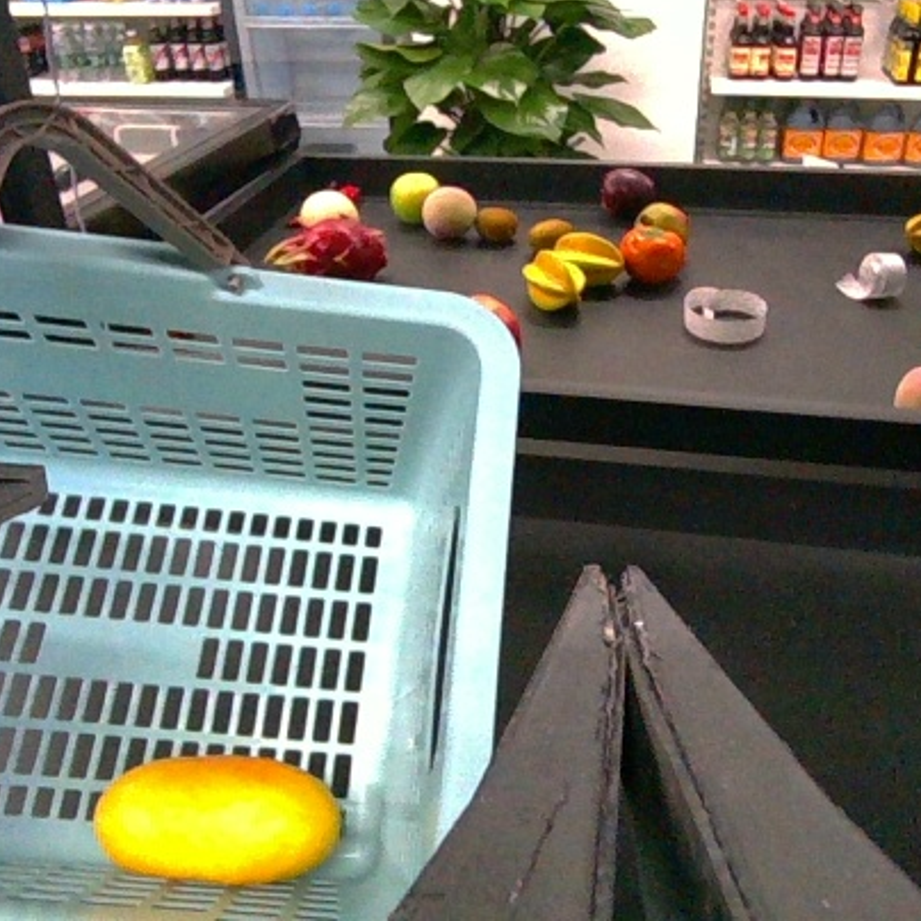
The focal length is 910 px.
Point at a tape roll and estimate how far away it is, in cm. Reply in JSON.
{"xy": [723, 311], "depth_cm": 110.4}
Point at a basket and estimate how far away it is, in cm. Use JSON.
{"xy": [194, 486], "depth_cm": 54.9}
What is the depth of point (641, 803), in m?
0.083
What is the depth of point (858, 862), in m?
0.060
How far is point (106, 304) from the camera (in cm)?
40.6
